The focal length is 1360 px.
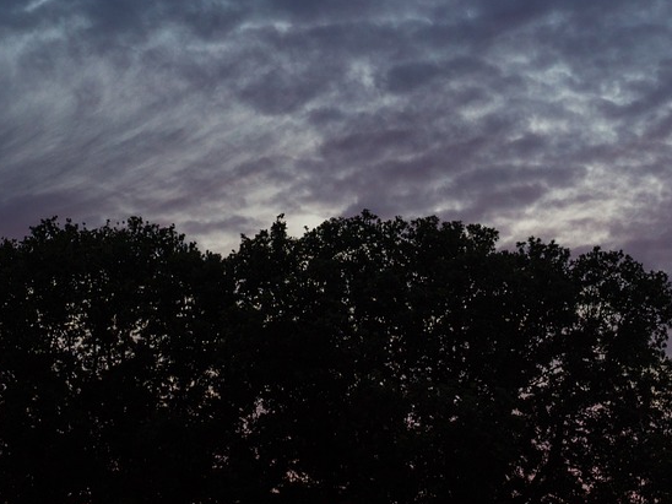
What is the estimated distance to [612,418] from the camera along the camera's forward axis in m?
48.1

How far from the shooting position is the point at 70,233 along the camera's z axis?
169 ft

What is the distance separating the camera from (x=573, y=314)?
49.2m

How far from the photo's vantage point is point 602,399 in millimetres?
49002

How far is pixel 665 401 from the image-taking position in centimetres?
4973

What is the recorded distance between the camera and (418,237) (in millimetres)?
50792

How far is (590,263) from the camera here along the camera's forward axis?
5069cm

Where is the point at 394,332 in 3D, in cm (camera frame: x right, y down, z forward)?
(203, 286, 4829)

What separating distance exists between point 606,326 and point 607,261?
250 cm

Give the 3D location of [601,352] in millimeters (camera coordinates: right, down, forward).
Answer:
(9365, 3604, 49383)

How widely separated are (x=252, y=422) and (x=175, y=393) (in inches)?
121

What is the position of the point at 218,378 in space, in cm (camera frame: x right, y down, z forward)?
(-428, 463, 4966)

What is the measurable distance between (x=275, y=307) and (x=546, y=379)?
991 centimetres

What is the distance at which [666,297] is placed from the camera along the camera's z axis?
166 ft

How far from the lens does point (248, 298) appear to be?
5076 centimetres
